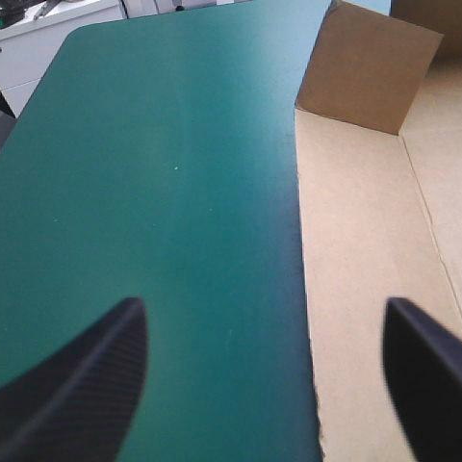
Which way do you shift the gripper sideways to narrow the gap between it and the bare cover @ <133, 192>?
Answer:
left
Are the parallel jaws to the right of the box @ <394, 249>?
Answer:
no
